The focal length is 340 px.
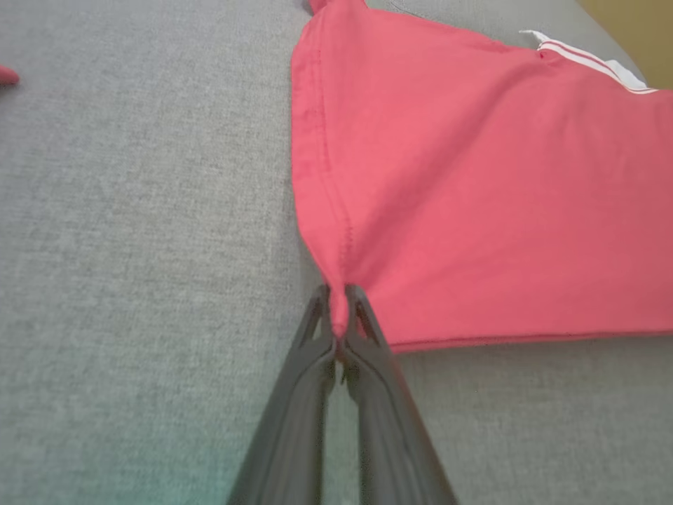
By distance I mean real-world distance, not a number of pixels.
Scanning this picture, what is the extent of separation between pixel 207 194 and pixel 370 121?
0.10 meters

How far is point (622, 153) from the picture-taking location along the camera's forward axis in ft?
0.82

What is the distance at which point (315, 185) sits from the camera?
14.8cm

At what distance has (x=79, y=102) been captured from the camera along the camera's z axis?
0.491 ft

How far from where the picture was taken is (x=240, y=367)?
109mm

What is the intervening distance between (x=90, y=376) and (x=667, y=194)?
34.0 centimetres

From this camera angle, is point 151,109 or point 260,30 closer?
point 151,109

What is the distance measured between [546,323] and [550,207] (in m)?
0.08

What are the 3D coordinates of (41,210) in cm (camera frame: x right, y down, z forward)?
(-10.4, -1.5, 11.8)

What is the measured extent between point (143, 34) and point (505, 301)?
235 mm

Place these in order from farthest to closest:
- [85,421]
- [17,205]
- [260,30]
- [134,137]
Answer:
[260,30], [134,137], [17,205], [85,421]

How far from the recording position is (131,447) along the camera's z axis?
0.09 meters

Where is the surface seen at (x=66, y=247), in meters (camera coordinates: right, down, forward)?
(-0.091, -0.002, 0.114)

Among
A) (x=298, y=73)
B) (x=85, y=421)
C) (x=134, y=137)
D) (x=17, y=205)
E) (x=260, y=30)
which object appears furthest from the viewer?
(x=260, y=30)

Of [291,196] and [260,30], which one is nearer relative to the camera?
[291,196]

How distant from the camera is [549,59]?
1.076ft

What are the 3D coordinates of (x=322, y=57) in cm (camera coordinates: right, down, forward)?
(-0.8, -11.4, 20.3)

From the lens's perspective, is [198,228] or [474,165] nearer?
[198,228]

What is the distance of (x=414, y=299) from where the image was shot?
13.6 centimetres

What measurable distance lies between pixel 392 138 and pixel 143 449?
0.564ft

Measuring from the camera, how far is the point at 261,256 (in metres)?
0.13

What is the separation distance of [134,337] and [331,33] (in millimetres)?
210

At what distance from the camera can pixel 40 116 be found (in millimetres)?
140
